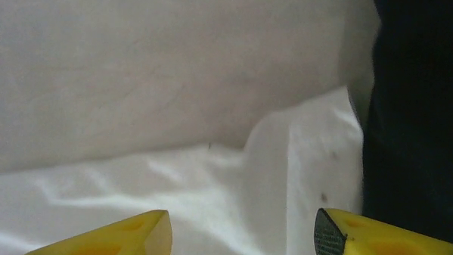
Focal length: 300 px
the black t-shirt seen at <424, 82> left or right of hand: right
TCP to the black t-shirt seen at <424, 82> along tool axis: 2.2 cm
